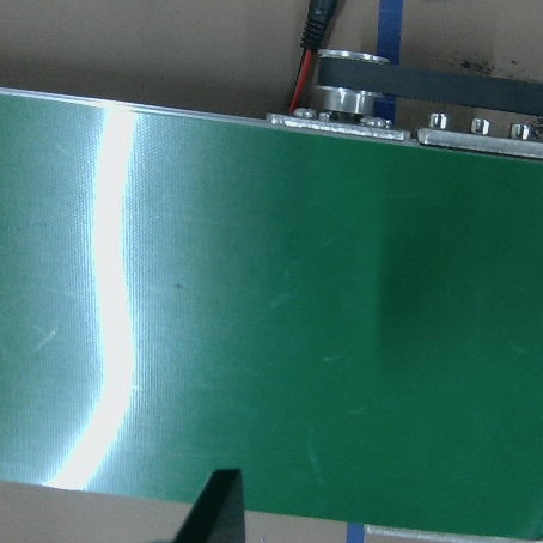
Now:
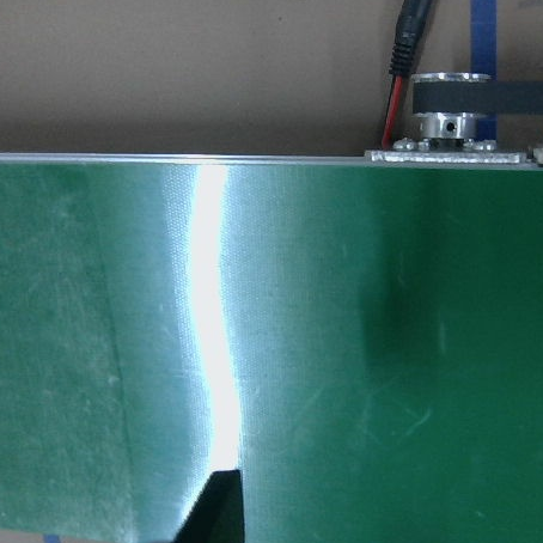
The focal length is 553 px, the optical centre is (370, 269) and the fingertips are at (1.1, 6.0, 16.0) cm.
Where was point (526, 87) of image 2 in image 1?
[420, 75]
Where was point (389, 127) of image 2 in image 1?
[296, 97]
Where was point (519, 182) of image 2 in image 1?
[399, 156]
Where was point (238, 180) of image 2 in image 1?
[145, 127]
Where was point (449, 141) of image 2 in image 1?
[348, 115]
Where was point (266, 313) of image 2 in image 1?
[167, 255]
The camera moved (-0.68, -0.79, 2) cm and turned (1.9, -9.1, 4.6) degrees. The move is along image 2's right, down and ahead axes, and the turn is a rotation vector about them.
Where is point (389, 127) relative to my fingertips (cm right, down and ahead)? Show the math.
Match in image 1: (296, 97)
Lens distortion: small
Without the rotation = (296, 97) rotated by (-1.9, 9.1, -4.6) degrees = (372, 121)
Disparity in x = 372 - 389 = -17 px
Pixels from centre = 372 - 370 = 2 px
Depth = (focal length * move right - pixels from centre * move ahead) / disparity = (553 * (-0.68) - 2 * 2) / (-17) = (-376.04 - 4) / (-17) = -380.04 / (-17) = 22.4 cm
Right of the camera = (x - centre x) * depth / focal length = (389 - 370) * 22.4 / 553 = 0.8 cm
Down from the camera = (y - centre y) * depth / focal length = (127 - 269) * 22.4 / 553 = -5.8 cm
Offset = (right, down, depth) - fingertips = (0.8, -5.8, 22.4) - (1.1, 6.0, 16.0) = (-0.3, -11.8, 6.4) cm
Is that point where the fingertips would close? no
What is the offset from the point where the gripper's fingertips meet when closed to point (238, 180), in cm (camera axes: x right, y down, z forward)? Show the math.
Match in image 1: (145, 127)
Lens distortion: small
Without the rotation = (145, 127) rotated by (-1.9, 9.1, -4.6) degrees = (234, 167)
Disparity in y = 167 - 180 = -13 px
Pixels from centre = 167 - 269 = -102 px
Depth = (focal length * move down - pixels from centre * move ahead) / disparity = (553 * (-0.79) - (-102) * 2) / (-13) = (-436.87 - (-204)) / (-13) = -232.87 / (-13) = 17.9 cm
Right of the camera = (x - centre x) * depth / focal length = (238 - 370) * 17.9 / 553 = -4.3 cm
Down from the camera = (y - centre y) * depth / focal length = (180 - 269) * 17.9 / 553 = -2.9 cm
Offset = (right, down, depth) - fingertips = (-4.3, -2.9, 17.9) - (1.1, 6.0, 16.0) = (-5.4, -8.9, 1.9) cm
Is that point where the fingertips would close? no
